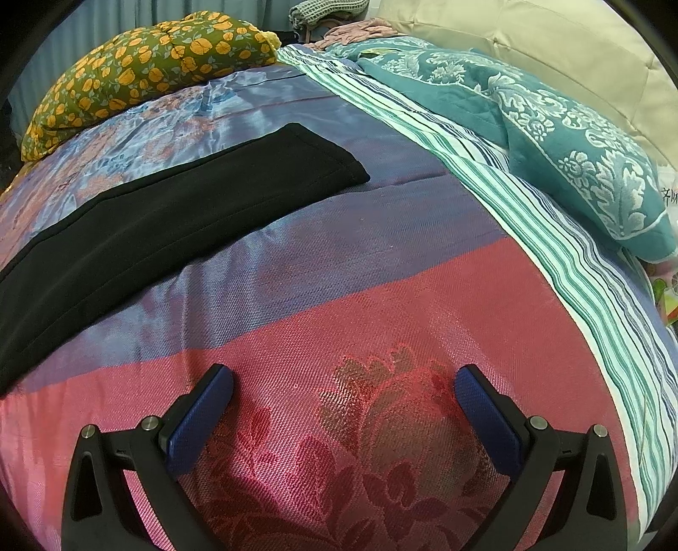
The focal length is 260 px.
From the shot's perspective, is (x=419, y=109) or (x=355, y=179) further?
(x=419, y=109)

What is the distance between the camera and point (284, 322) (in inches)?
4.08

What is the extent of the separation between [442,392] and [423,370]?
0.01 m

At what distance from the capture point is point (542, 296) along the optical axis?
11.7 cm

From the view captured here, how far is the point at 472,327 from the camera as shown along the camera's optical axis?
0.10 metres

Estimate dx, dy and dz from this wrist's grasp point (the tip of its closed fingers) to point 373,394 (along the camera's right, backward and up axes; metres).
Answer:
(0.010, 0.040, -0.001)

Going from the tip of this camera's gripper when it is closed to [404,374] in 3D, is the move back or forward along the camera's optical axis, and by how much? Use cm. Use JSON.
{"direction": "back", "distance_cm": 3.6}

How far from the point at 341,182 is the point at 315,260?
7.0cm

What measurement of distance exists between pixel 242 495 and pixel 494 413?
0.293 ft

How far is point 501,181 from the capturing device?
18.3 cm

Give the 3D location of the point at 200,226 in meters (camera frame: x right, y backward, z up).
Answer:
(-0.082, -0.132, 0.036)

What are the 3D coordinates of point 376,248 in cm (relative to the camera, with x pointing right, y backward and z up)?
(1.7, -12.9, 2.1)

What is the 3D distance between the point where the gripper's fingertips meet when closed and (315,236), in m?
0.07

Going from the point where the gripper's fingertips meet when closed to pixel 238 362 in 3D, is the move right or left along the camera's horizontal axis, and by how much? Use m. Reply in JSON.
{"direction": "left", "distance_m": 0.041}

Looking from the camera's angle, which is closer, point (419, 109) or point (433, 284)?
point (433, 284)

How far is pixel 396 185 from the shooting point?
16.4cm

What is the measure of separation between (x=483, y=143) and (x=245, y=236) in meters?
0.26

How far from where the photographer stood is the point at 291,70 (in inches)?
16.41

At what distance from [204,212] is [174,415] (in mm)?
120

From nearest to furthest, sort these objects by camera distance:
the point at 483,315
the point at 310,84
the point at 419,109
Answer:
the point at 483,315
the point at 419,109
the point at 310,84

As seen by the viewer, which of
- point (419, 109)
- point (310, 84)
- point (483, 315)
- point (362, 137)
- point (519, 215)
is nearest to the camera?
point (483, 315)

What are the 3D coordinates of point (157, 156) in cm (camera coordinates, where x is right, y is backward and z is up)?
(-19.8, -20.1, 14.3)

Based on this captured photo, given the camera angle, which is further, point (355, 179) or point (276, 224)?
point (355, 179)

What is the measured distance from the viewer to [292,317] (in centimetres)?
10.5

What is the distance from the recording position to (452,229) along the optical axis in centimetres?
14.2

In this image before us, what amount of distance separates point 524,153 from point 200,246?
28.3 cm

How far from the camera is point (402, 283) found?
11.7 centimetres
